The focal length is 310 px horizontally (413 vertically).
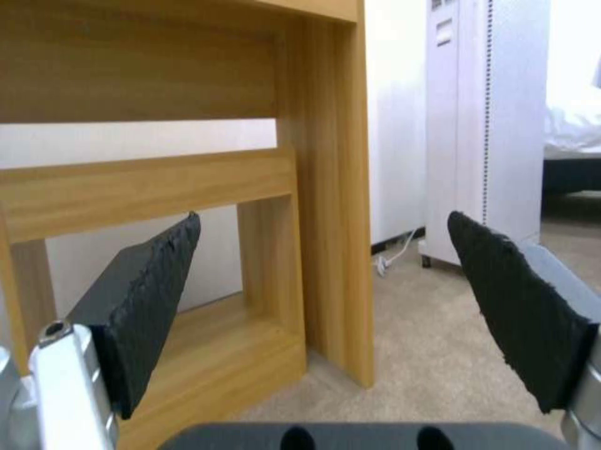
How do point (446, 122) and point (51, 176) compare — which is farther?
point (446, 122)

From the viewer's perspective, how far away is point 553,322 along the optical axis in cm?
7.8

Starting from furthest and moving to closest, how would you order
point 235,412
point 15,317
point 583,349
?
point 235,412
point 15,317
point 583,349

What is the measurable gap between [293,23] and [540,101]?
1.189 metres

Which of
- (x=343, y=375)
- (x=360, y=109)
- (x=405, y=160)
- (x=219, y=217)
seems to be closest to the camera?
(x=360, y=109)

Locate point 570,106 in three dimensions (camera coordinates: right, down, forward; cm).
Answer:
(172.6, -57.8, 192.0)

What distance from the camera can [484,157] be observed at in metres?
1.158

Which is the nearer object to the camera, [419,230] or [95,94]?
[95,94]

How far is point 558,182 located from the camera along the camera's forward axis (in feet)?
6.795

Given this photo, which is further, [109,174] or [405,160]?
[405,160]

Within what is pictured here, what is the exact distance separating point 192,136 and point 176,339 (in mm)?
572

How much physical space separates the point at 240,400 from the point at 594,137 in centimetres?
233.5

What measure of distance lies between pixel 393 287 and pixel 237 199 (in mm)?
870

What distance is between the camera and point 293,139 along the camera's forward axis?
35.26 inches

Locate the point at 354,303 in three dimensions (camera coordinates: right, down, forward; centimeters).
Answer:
(13.4, 14.7, 76.5)

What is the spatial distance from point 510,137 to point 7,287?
156.0cm

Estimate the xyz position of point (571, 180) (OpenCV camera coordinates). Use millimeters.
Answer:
(1815, -231, 2006)

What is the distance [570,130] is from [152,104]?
2.410 meters

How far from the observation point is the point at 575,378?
0.246 feet

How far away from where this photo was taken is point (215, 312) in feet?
3.344

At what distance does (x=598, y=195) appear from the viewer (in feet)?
8.070

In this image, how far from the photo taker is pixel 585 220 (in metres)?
1.918

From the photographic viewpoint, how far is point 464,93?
118.0 cm
